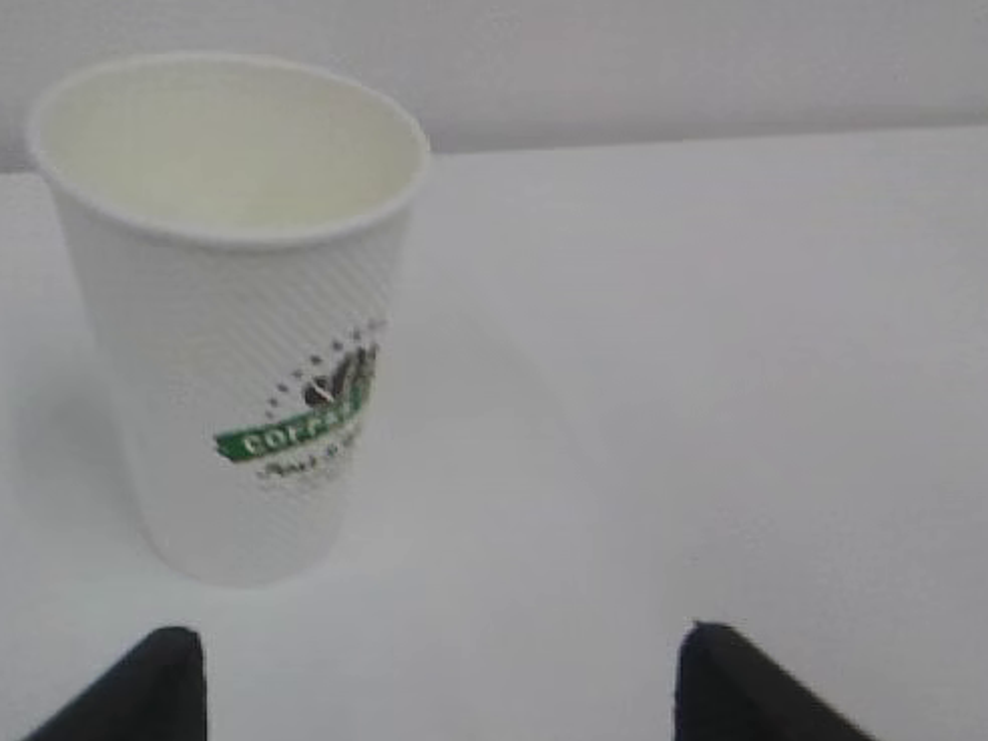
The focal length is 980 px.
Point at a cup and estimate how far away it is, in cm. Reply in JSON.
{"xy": [248, 332], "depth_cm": 20.1}
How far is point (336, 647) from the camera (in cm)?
25.8
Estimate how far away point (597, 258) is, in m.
0.427
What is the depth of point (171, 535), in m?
0.260
